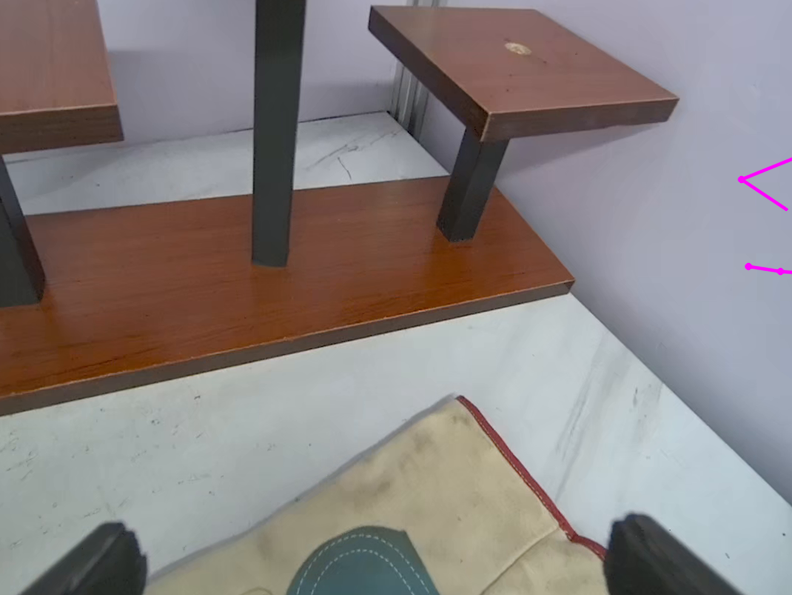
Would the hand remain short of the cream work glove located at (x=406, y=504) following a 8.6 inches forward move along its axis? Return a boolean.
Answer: false
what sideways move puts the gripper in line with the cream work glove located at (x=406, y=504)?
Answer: right by 0.7 inches
